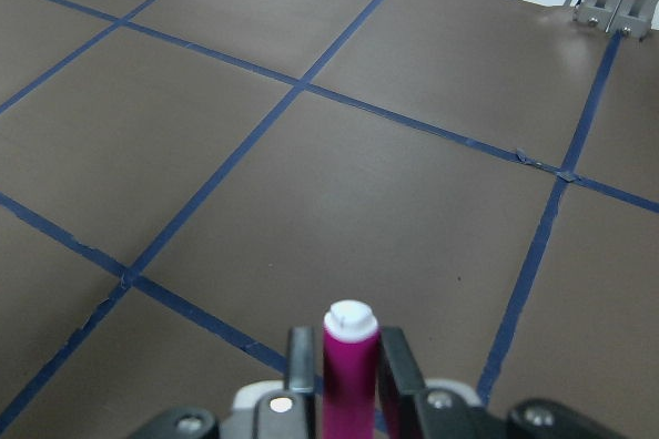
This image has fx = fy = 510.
**Question:** Relative to the gripper, where exactly is the purple pen: left/right, above/below, ahead/behind, in cm? Roughly is fine. Digits only. Positive means left and down and forward.
**Answer:** (0, -2, -2)

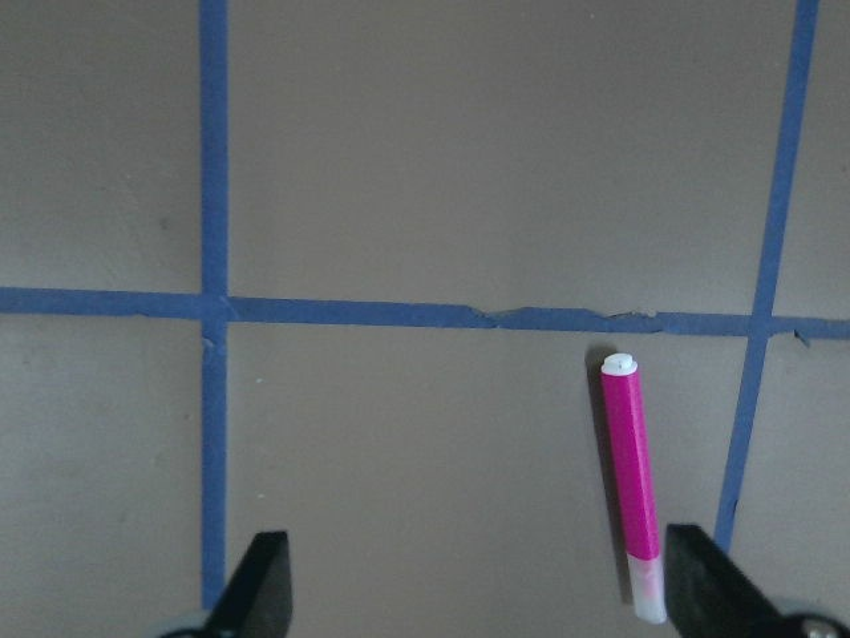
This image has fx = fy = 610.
**Question:** Relative to the gripper, where exactly is the pink pen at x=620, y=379: left/right, above/below, ahead/behind, in cm? Roughly is fine. Digits only. Use signs: + is left and down and forward.
**Answer:** (-7, -2, 10)

